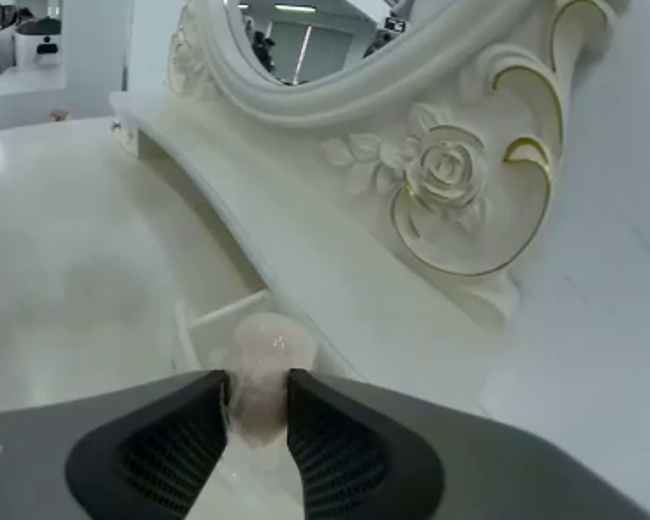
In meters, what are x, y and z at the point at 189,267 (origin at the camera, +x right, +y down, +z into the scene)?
(-0.154, 0.009, 0.277)

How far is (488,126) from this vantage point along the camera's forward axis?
0.611 ft

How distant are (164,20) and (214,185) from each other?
2.907 feet

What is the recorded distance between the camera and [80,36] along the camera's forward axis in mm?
534

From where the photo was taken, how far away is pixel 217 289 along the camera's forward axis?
0.888 feet

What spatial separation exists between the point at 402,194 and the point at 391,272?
0.236 ft

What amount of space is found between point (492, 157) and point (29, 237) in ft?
1.591

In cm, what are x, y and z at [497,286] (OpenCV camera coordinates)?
(14.7, 2.3, 21.7)

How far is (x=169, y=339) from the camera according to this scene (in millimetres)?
207

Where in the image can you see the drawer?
(221, 316)

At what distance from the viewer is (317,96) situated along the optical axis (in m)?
0.253

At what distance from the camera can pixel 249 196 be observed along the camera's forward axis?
264 millimetres

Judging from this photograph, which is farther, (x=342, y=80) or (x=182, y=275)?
(x=182, y=275)

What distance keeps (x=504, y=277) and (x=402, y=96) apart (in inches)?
6.83

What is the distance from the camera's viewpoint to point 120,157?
1.252 ft

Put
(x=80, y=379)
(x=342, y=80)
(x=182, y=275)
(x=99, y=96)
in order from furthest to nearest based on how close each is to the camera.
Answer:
(x=99, y=96) → (x=182, y=275) → (x=342, y=80) → (x=80, y=379)

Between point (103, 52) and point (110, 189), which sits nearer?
point (110, 189)

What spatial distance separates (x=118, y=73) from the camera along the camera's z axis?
0.747m
